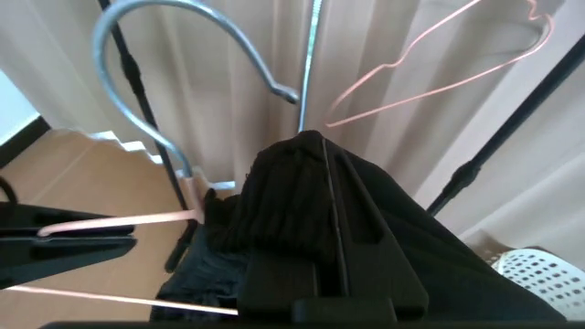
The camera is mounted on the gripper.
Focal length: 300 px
Let me know the depth of pixel [458, 104]. Give it in cm.
62.5
How distant is pixel [368, 69] from pixel [422, 17]? Give it in cm.
16.6
What's the range from the camera to pixel [187, 125]? Give it in cm.
111.3
What's farther from the viewpoint: pixel [422, 17] or pixel [423, 196]?
pixel [423, 196]
I wonder if pixel [127, 268] is further away from the camera than pixel [481, 19]. Reply YES or NO.
YES
Compute the norm of the vector from pixel [481, 19] to pixel [127, 268]. Give it in cm.
135.1
Quick check: how far is pixel [187, 125] from pixel [423, 196]? Give it in cm.
85.5
